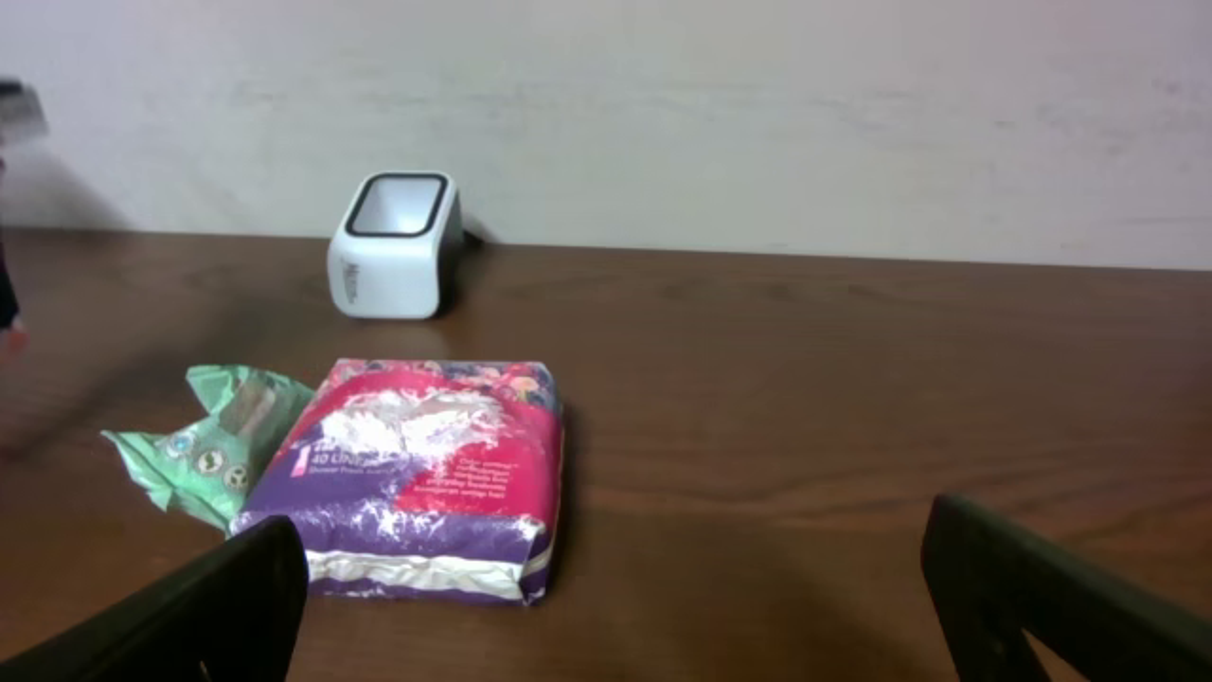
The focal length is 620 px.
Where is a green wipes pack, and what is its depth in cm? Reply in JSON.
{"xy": [196, 466], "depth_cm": 28.9}
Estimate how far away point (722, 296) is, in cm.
52.7
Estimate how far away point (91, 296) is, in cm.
53.5
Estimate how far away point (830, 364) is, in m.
0.44
